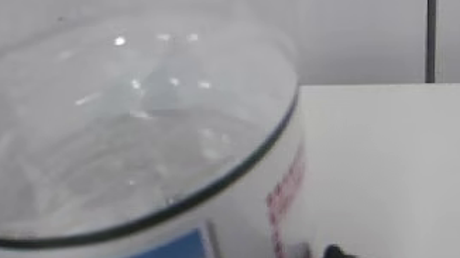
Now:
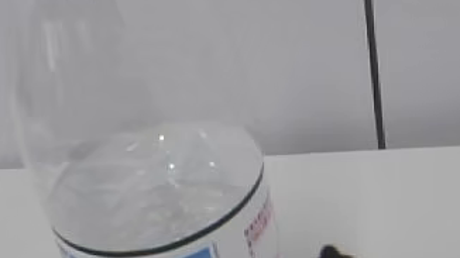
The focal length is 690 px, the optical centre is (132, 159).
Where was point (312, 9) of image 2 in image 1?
out of view
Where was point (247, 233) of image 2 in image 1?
[270, 200]
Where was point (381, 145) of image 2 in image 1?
[430, 79]
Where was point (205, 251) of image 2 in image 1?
[192, 236]
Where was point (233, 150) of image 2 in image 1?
[253, 48]
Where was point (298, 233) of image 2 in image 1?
[321, 185]
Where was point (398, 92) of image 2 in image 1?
[459, 6]
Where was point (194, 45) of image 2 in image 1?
out of view
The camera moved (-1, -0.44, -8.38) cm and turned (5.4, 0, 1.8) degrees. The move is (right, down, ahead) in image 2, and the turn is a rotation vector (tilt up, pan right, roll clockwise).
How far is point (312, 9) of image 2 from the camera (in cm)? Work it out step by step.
Match in image 1: out of view, so can't triangulate
Depth by eye: about 37.6 cm
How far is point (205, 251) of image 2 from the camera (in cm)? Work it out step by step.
Match in image 1: (192, 236)
Lens distortion: small
Corrected for the turn = (192, 236) rotated by (-5.4, 0, -1.8) degrees = (196, 301)
Disparity in y = 301 - 251 = 50 px
Pixels from centre = 301 - 159 = 142 px
Depth = (focal length * move down - pixels from centre * move ahead) / disparity = (690 * (-0.44) - 142 * (-8.38)) / 50 = (-303.6 - (-1189.96)) / 50 = 886.36 / 50 = 17.7 cm
